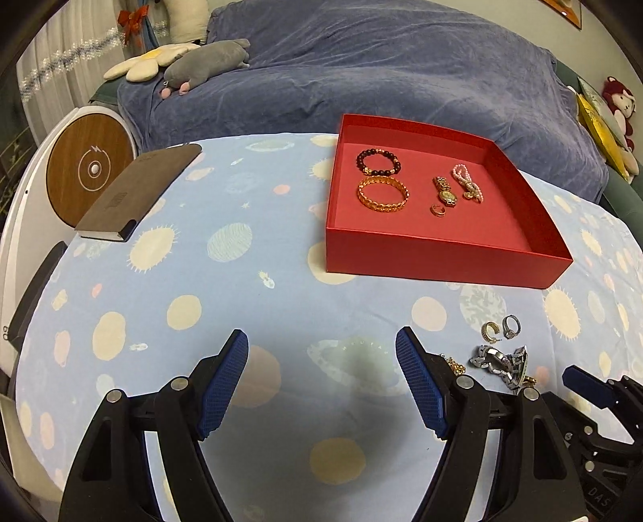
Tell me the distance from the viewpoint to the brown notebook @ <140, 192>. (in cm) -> 26.4 cm
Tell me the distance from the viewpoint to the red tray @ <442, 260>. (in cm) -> 17.3 cm
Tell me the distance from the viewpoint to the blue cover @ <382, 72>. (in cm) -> 68.6 cm
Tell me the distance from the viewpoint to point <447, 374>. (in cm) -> 7.6 cm
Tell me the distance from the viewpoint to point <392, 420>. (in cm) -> 13.4 cm
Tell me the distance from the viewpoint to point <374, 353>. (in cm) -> 16.3 cm
